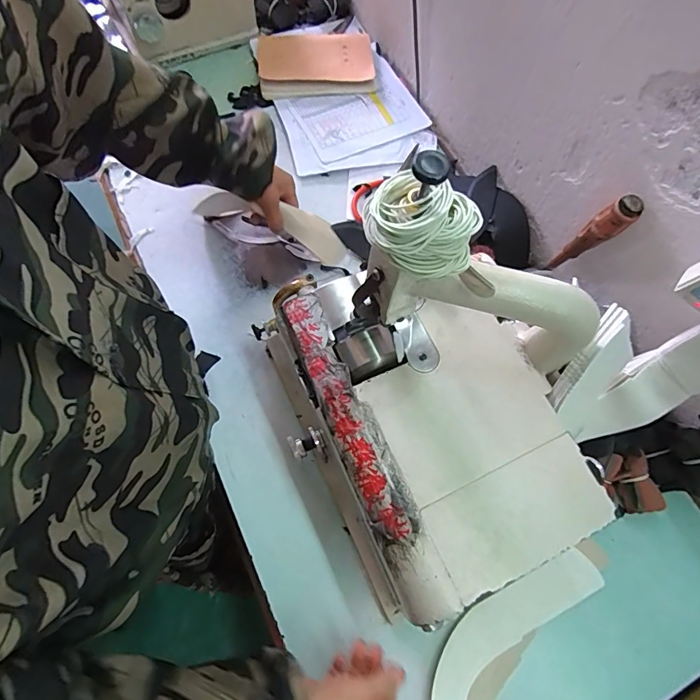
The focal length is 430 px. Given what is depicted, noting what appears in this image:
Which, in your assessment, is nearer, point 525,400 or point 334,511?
point 525,400

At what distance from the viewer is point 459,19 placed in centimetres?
60.4

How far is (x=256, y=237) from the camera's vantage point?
2.179 ft

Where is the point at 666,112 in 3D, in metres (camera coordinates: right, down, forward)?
(0.303, -0.227, 0.412)

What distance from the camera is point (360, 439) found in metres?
0.424

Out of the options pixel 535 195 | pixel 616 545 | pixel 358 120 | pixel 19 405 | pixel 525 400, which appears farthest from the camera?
pixel 358 120

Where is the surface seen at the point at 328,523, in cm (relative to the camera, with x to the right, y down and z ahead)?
(-2.6, 21.2, 52.7)

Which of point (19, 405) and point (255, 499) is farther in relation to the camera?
point (255, 499)

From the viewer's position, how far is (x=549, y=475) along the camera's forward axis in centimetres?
42.3

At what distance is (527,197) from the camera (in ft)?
2.060

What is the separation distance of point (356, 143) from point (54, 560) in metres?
0.685

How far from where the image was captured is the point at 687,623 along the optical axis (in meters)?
0.508

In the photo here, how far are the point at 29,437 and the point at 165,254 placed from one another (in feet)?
1.519

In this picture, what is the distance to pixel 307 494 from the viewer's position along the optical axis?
0.539 metres

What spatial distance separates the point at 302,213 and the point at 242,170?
0.349 ft

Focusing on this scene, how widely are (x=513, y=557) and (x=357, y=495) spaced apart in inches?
6.07

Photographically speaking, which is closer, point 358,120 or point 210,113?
point 210,113

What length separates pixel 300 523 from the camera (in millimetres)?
526

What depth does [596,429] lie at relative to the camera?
1.696ft

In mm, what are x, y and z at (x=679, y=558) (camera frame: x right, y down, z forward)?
(409, 258, 535)

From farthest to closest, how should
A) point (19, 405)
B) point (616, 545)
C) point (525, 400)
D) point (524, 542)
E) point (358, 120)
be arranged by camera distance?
point (358, 120)
point (616, 545)
point (525, 400)
point (524, 542)
point (19, 405)

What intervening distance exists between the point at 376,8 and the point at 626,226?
618mm

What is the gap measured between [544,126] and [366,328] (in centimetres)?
35.8
